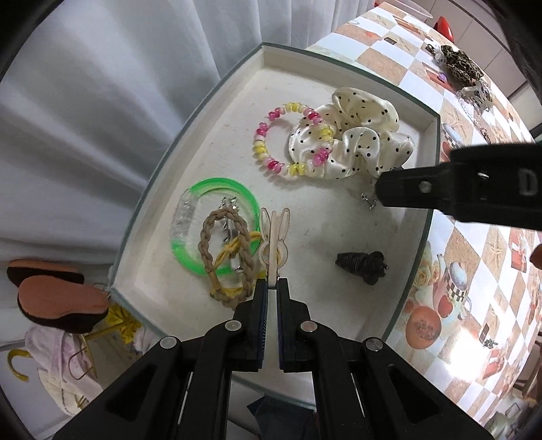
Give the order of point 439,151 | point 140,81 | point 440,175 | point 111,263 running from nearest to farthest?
point 440,175 < point 439,151 < point 140,81 < point 111,263

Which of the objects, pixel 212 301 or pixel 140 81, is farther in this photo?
pixel 140 81

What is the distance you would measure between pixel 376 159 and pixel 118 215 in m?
0.60

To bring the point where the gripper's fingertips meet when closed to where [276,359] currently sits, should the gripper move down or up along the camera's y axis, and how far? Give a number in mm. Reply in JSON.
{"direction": "down", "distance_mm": 71}

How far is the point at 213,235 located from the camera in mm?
166

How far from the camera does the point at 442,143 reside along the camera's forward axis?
174 mm

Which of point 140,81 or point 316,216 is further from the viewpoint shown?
point 140,81

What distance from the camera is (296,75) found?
187 mm

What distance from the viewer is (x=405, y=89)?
0.605 ft

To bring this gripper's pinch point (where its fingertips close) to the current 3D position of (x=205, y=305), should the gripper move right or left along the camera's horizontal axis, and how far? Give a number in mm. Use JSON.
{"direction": "left", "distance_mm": 56}

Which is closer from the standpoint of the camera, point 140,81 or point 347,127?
point 347,127

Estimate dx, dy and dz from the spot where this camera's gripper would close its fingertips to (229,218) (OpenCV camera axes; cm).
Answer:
(-3.2, -4.4, 2.2)

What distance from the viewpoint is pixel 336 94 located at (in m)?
0.14

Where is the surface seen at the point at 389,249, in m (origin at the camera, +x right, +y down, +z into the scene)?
(0.099, 0.015, 0.158)

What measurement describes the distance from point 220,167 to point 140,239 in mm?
96

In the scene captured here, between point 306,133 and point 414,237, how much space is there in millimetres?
122

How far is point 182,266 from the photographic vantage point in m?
0.17

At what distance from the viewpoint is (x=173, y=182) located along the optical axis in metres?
0.17

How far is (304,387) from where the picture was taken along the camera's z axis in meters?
0.14

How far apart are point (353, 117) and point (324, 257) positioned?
114 mm

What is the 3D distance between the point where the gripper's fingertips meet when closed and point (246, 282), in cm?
2.3

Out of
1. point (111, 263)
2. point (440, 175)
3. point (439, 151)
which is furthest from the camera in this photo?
point (111, 263)

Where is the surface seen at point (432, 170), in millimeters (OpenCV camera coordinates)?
(68, -26, 68)

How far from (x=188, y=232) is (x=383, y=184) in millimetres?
150

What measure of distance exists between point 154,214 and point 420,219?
0.23m

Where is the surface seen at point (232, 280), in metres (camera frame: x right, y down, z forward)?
(-0.031, 0.038, 0.156)

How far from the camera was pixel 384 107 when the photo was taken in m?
0.12
